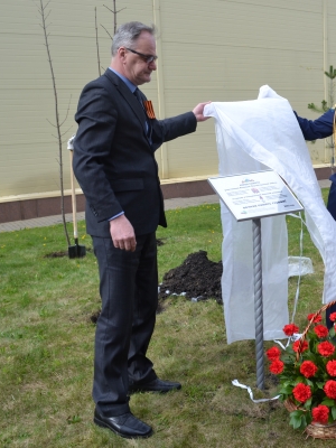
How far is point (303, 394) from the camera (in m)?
2.777
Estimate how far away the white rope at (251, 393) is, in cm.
346.6
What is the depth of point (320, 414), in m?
2.738
